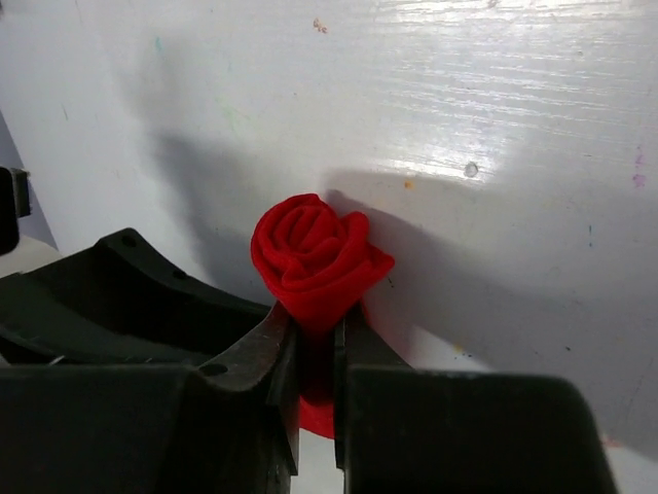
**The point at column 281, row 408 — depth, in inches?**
3 in

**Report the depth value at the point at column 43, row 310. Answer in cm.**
15 cm

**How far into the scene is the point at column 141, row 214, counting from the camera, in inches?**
11 in

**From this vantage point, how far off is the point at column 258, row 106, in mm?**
157 mm

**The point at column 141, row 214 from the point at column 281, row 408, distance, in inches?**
10 in

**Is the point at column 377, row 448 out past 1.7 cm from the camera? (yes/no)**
yes

